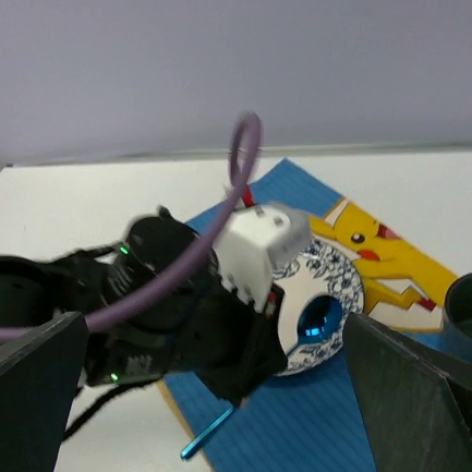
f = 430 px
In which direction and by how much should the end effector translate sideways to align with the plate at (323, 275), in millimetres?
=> Probably 143 millimetres right.
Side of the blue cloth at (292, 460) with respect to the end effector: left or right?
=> I'm going with right.
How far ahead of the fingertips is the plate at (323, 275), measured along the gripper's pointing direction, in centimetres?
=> Something like 27.2 centimetres.
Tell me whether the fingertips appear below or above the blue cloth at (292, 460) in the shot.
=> The fingertips appear above the blue cloth at (292, 460) in the shot.
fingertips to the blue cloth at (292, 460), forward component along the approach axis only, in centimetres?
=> 4.8 centimetres.
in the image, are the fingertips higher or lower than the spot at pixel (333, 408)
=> The fingertips are higher in the image.
